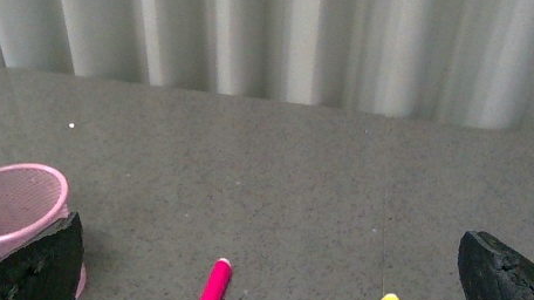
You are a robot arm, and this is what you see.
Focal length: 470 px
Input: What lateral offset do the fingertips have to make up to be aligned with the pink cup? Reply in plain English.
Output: Estimate: 7.8 inches left.
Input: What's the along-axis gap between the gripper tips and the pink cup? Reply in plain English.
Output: 9.0 inches ahead.
